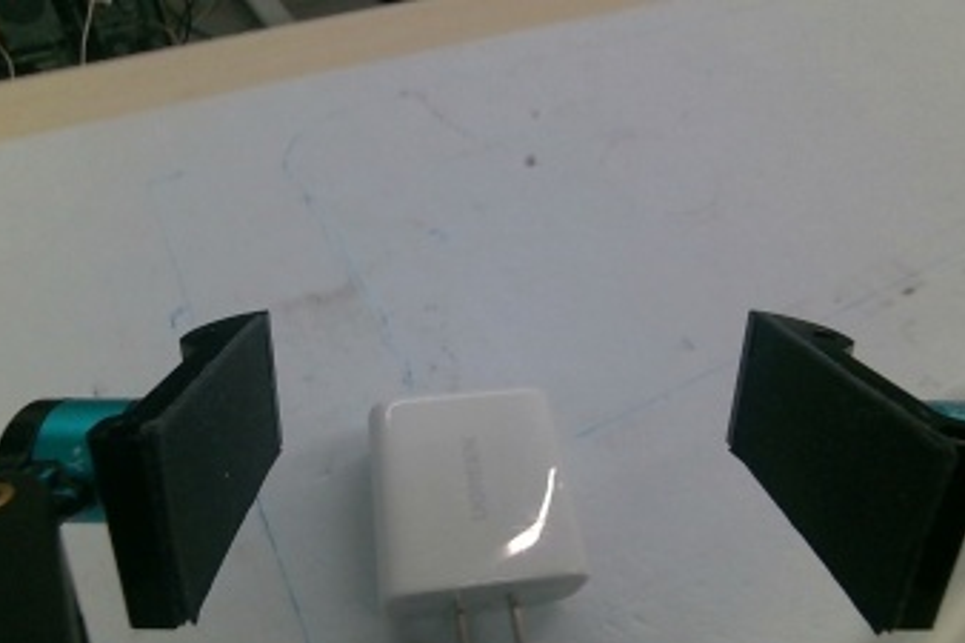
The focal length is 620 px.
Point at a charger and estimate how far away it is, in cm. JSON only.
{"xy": [478, 535], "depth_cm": 13.1}
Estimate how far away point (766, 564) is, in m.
0.160
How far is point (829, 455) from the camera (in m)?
0.084
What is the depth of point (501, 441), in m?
0.145
